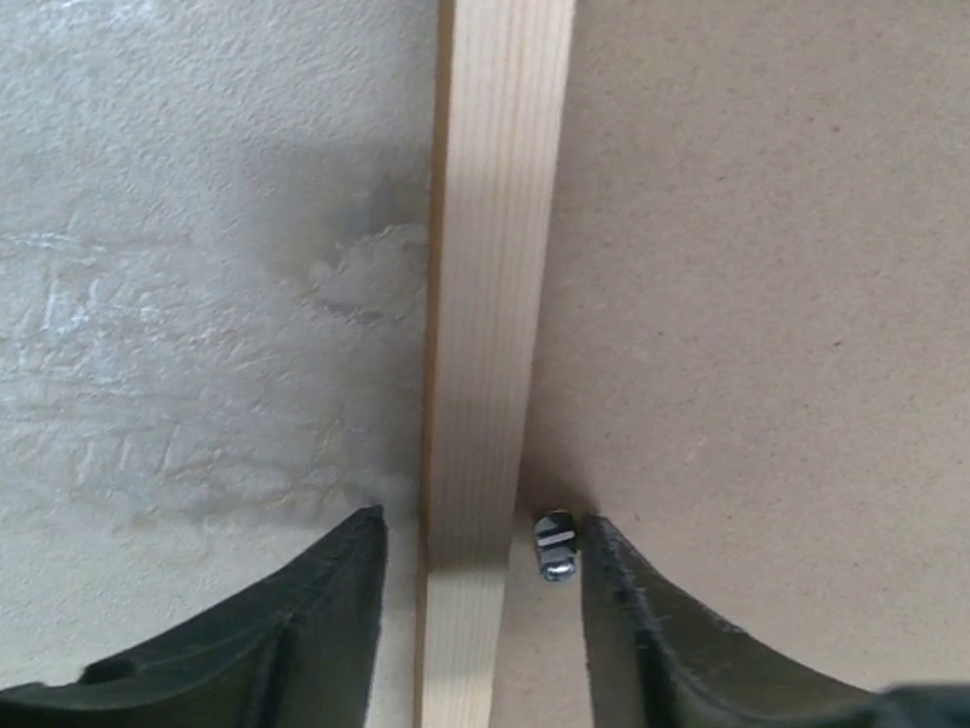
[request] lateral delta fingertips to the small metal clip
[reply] 0.6 inches to the right
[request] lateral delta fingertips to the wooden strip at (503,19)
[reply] 0.2 inches to the right
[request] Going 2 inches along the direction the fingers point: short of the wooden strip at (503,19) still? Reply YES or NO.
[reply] NO
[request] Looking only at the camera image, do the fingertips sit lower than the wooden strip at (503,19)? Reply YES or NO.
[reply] YES
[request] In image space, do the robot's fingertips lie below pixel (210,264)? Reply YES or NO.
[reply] YES
